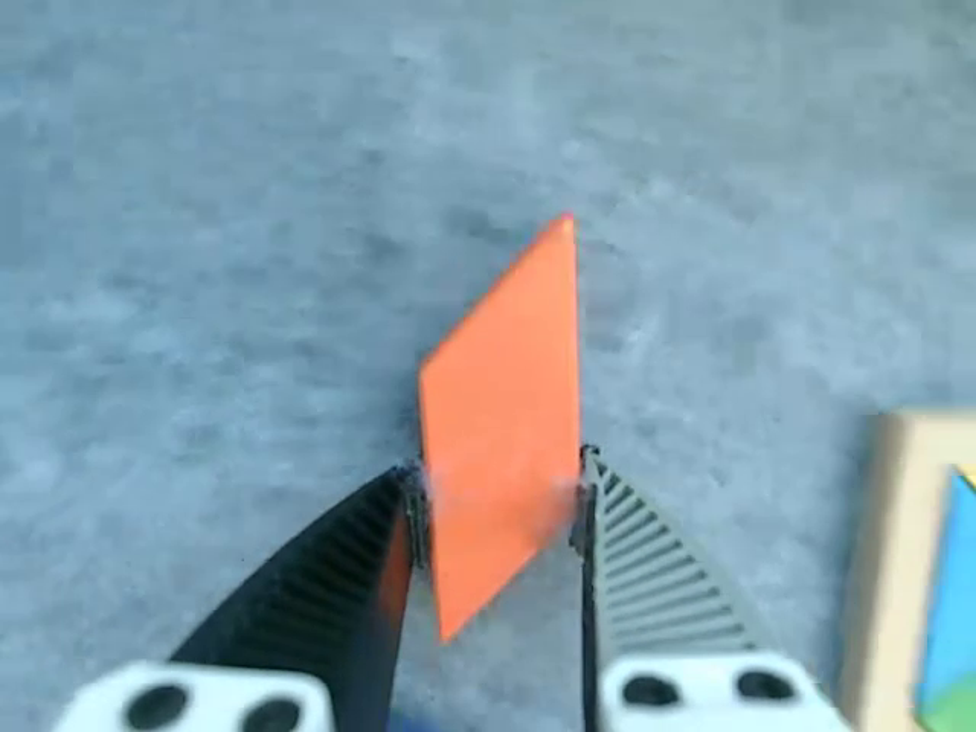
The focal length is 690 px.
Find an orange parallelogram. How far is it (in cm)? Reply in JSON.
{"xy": [499, 385], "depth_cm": 11.1}
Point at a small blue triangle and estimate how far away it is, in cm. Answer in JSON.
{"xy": [950, 648], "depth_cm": 12.5}
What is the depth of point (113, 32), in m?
0.114
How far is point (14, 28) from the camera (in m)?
0.114
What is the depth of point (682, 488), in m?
0.129
